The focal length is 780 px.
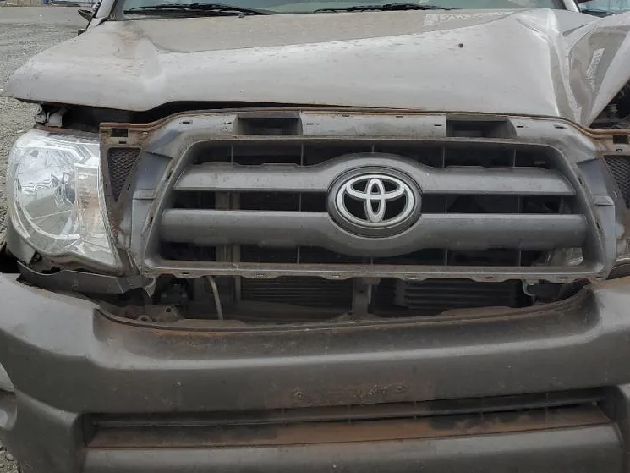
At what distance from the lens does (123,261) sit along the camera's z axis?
1.74 metres

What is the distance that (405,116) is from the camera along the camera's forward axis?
5.59 feet

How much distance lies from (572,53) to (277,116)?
898 mm

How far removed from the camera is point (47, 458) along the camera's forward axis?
1760mm

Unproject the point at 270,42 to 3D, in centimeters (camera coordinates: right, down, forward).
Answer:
(-13, -54, 215)

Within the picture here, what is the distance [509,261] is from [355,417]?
508 millimetres

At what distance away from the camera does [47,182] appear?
72.0 inches

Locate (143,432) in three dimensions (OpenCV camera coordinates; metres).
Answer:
(-0.38, 0.43, 1.75)

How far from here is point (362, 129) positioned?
1.69 meters

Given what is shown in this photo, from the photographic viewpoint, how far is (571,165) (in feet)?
5.49

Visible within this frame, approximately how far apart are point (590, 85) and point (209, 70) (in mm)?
939

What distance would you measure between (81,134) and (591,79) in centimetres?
125

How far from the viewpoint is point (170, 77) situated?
189 cm

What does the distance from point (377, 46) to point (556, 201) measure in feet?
2.13

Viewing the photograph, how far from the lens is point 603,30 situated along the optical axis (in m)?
2.21

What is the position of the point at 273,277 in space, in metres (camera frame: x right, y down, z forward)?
(-0.09, 0.09, 1.69)

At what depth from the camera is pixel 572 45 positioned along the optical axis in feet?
7.12

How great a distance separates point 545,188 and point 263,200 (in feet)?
2.06
